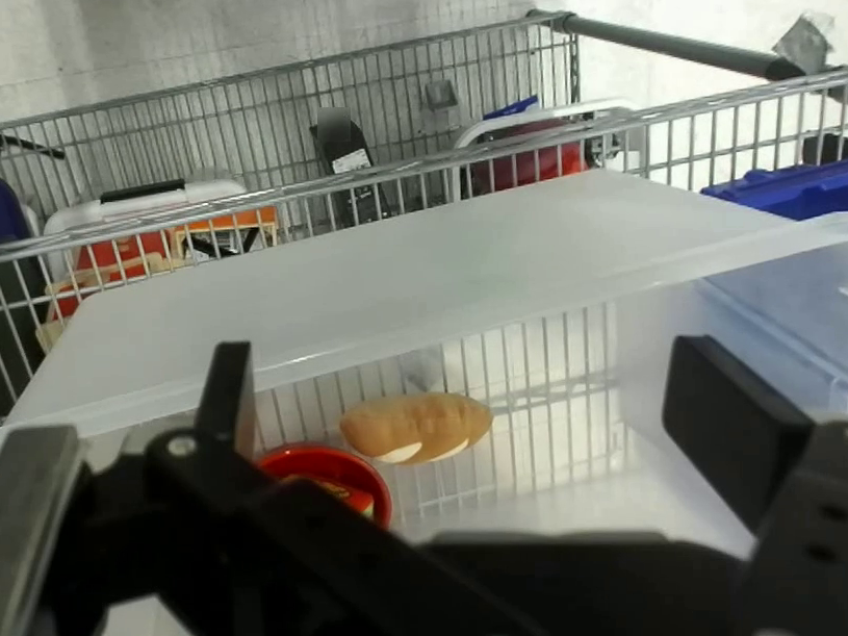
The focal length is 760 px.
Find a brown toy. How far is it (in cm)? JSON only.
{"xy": [415, 426], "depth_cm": 70.1}
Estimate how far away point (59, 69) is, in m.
1.255
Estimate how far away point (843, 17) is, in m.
1.413
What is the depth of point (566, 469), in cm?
80.6
